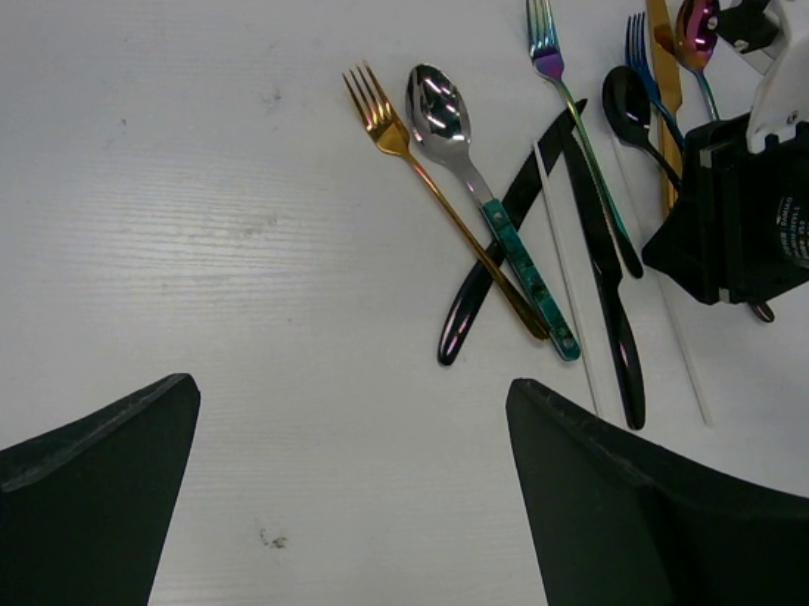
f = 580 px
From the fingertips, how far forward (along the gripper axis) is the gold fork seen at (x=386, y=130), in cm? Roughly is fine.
25
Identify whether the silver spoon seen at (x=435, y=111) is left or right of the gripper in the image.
right
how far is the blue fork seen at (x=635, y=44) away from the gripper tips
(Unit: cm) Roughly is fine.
40
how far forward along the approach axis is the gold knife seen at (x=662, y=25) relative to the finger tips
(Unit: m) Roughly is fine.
0.36
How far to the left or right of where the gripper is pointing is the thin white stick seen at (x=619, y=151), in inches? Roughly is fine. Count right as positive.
+7
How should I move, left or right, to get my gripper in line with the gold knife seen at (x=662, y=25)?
right
